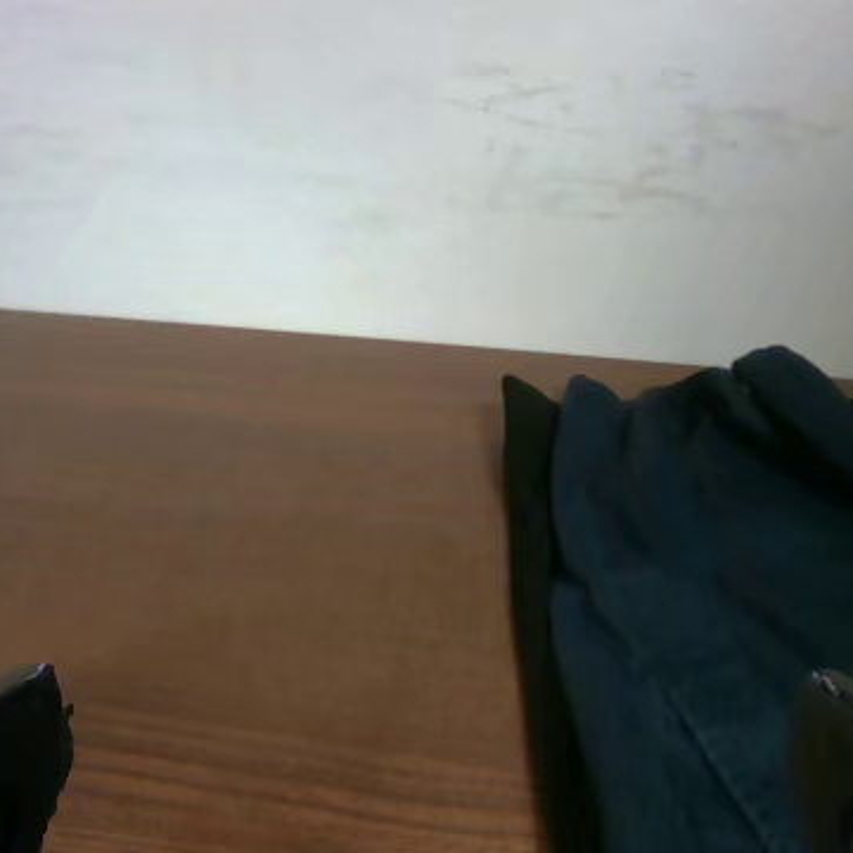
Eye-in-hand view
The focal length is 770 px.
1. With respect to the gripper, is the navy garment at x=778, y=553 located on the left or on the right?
Right.
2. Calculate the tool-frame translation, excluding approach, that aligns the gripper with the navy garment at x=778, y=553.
175 millimeters to the right, 148 millimeters down.
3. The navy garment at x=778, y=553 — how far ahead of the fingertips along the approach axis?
253 millimeters.
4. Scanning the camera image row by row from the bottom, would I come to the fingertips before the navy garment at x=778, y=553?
Yes.
